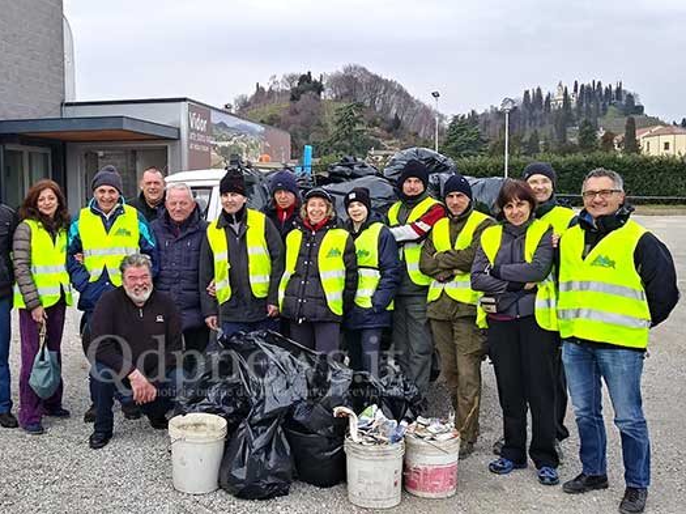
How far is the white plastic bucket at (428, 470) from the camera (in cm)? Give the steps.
Edge pixels: (431, 440), (431, 499)
Real size ≈ 32.0 cm
Apparent size = 499 − 440 = 59 px
Focal length ≈ 760 px
Distance from the camera = focal length × real size / apparent size = 760 × 32.0 / 59 = 412.2 cm
